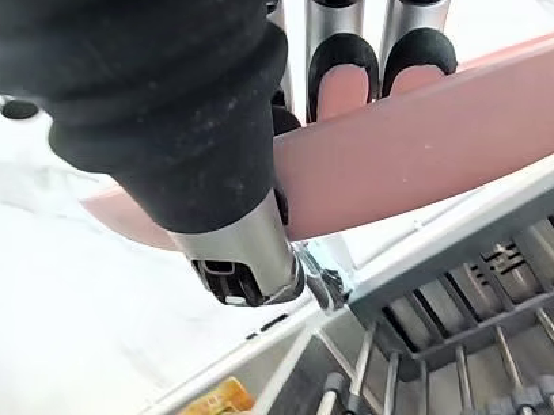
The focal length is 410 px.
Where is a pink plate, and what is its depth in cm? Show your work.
Position in the image: (471, 136)
Opposite edges: (468, 64), (509, 173)
Span in the image = sqrt((509 - 468)**2 + (173 - 64)**2) = 116 px
True span ~ 2.5 cm
Distance = focal length * true span / span in the image = 410 * 2.5 / 116 = 8.8 cm
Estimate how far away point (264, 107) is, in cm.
6.2
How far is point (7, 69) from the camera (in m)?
0.06
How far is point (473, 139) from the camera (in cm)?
8.5
